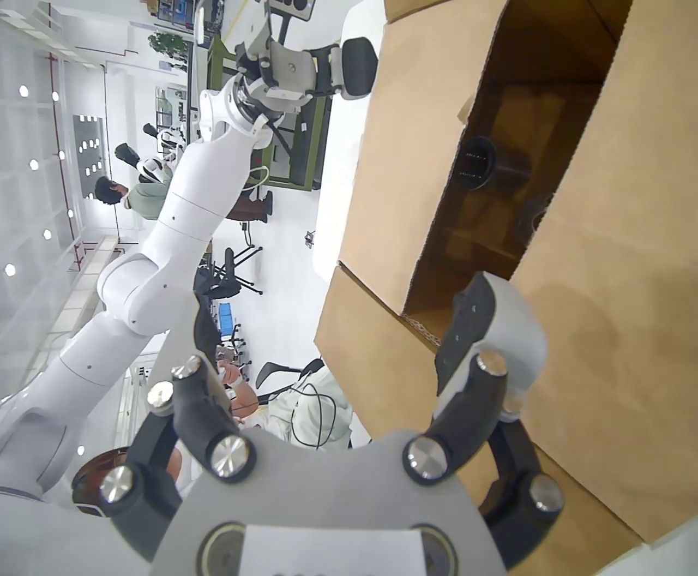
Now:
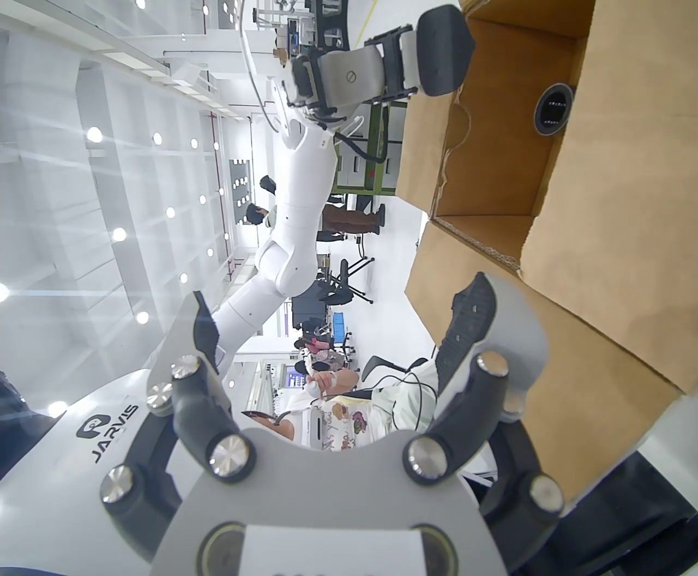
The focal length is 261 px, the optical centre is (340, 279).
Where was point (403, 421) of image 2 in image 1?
[302, 431]
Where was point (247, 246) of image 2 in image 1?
[101, 227]
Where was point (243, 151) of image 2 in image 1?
[93, 106]
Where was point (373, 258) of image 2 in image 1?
[261, 247]
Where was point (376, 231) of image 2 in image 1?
[263, 219]
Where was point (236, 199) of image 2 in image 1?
[84, 167]
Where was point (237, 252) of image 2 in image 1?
[87, 233]
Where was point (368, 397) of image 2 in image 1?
[264, 405]
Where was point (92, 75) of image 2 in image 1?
out of view
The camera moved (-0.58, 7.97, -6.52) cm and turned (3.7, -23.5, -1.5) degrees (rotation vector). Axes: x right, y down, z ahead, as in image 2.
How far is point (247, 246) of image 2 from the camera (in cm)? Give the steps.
Same point in image 1: (101, 227)
Lens distortion: too large to triangulate
Depth ≈ 669.3 cm
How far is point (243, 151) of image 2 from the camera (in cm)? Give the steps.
Same point in image 1: (93, 106)
Lens distortion: too large to triangulate
Depth ≈ 626.4 cm
